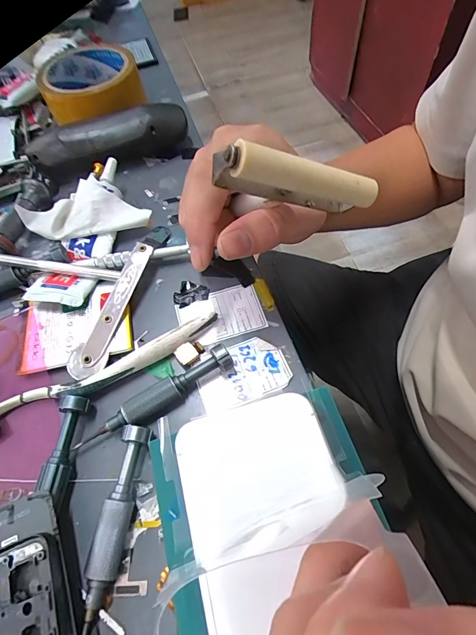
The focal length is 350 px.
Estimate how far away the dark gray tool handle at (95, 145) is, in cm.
32.0
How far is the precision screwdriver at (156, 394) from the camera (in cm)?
21.3
